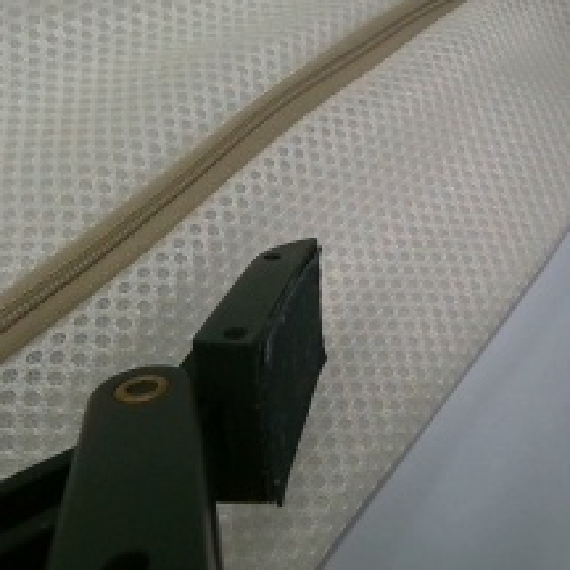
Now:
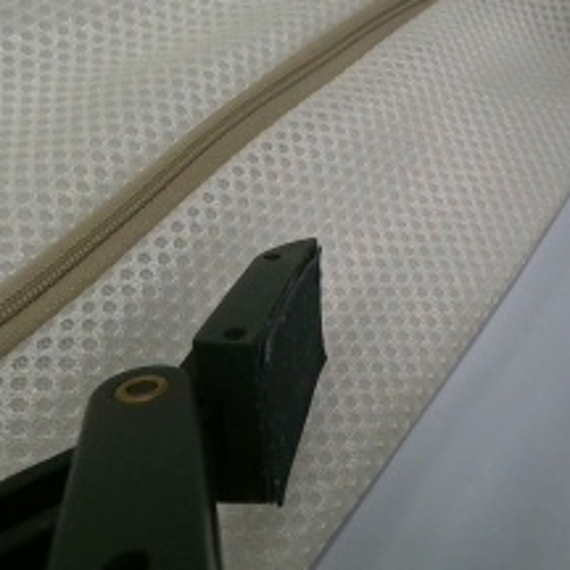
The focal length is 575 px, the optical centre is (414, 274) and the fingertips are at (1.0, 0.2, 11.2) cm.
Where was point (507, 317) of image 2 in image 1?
[525, 318]
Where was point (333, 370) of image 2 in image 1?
[343, 374]
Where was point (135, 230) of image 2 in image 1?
[158, 228]
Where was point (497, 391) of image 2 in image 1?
[508, 393]
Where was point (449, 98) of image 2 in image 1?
[482, 90]
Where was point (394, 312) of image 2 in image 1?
[409, 311]
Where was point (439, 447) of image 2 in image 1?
[447, 452]
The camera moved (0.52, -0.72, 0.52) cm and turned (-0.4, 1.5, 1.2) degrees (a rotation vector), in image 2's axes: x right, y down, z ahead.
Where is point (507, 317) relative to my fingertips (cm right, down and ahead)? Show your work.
In image 1: (525, 318)
Lens distortion: small
Without the rotation = (525, 318) rotated by (0.4, -1.5, -1.2) degrees = (510, 312)
Shift in y = 312 − 317 = -5 px, too small to triangulate
Estimated depth ≈ 16.2 cm
Right of the camera = (x − centre x) × depth / focal length = (507 − 414) × 16.2 / 575 = 2.6 cm
Down from the camera = (y − centre y) × depth / focal length = (317 − 274) × 16.2 / 575 = 1.2 cm
From the fingertips = (right, down, depth) − fingertips = (2.6, 1.2, 16.2) − (1.0, 0.2, 11.2) = (1.6, 1.0, 5.0) cm
Would the fingertips close on that exact spot? no
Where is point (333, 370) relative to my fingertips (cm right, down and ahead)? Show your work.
In image 1: (343, 374)
Lens distortion: small
Without the rotation = (343, 374) rotated by (0.4, -1.5, -1.2) degrees = (330, 372)
Shift in x = 330 − 333 = -3 px, too small to triangulate
Estimated depth ≈ 13.8 cm
Right of the camera = (x − centre x) × depth / focal length = (333 − 414) × 13.8 / 575 = -1.9 cm
Down from the camera = (y − centre y) × depth / focal length = (370 − 274) × 13.8 / 575 = 2.3 cm
From the fingertips = (right, down, depth) − fingertips = (-1.9, 2.3, 13.8) − (1.0, 0.2, 11.2) = (-2.9, 2.1, 2.6) cm
Would the fingertips close on that exact spot? no
